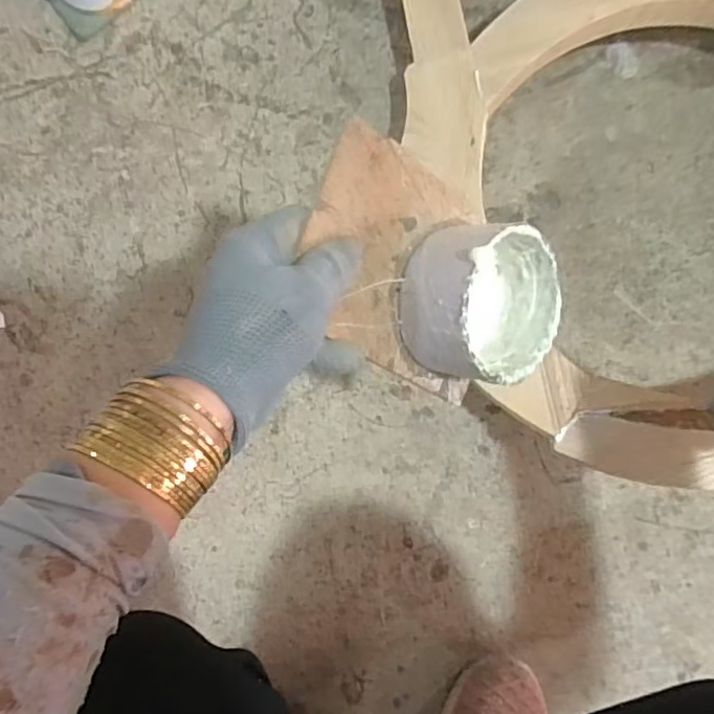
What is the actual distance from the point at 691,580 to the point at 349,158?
494 mm

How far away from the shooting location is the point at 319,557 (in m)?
0.520

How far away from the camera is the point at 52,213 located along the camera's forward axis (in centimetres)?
53.6

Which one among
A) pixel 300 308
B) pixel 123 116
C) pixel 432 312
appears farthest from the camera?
pixel 123 116

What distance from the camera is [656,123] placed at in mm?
640

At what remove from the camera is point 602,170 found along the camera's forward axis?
2.042 feet

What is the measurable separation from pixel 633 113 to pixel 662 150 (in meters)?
0.044

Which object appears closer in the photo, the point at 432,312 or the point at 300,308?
the point at 300,308

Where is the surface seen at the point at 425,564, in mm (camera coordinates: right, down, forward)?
(59, 184, 531)

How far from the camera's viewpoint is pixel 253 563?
50.9 cm

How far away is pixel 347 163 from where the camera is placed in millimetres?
314

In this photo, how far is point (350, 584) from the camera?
0.520 metres

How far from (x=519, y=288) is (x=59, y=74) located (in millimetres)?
469

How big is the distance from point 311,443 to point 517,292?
0.761 ft

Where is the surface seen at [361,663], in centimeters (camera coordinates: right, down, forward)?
(0.4, 26.7, 51.1)

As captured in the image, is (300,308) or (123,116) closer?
(300,308)

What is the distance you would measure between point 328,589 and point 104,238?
37.3 centimetres

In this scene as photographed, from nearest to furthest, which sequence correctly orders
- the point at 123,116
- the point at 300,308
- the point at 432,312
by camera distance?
1. the point at 300,308
2. the point at 432,312
3. the point at 123,116

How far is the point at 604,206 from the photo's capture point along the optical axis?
2.018 ft

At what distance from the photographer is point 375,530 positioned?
1.742 ft

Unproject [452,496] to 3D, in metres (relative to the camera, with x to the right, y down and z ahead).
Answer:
(0.083, 0.126, 0.546)

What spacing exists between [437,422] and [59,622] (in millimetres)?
410

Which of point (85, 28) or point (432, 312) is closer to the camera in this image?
point (432, 312)
